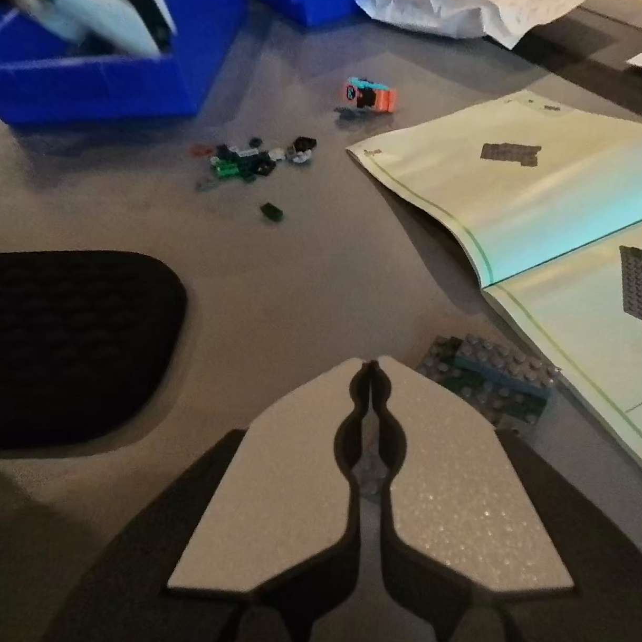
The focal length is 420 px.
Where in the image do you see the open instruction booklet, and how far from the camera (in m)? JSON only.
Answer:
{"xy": [577, 211], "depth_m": 0.257}

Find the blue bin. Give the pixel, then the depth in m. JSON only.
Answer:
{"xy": [84, 80], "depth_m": 0.419}

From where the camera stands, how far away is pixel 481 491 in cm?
7.2

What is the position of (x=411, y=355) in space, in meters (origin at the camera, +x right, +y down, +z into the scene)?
(0.051, 0.022, 0.224)

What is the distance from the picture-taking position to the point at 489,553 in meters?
0.06

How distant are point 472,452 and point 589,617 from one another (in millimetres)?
36

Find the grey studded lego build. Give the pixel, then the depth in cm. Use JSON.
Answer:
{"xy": [495, 376], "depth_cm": 19.7}

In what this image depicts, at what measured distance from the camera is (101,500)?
0.20 m

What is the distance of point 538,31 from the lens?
480mm

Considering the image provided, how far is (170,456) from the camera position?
206mm

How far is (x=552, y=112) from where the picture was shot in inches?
14.00

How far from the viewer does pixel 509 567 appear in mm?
58

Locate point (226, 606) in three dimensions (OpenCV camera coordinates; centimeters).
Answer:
(-1.3, 4.2, 5.8)

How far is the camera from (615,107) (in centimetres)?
36.3
